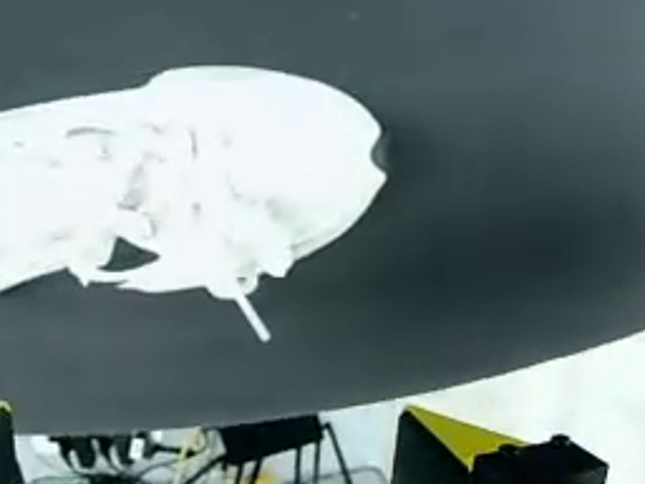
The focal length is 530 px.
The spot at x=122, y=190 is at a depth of 0.186 metres.
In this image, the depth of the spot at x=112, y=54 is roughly 0.256 metres.
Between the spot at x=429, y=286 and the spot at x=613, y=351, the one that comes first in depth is the spot at x=429, y=286.
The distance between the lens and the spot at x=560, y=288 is 0.349 metres.
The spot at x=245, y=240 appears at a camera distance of 0.223 metres.
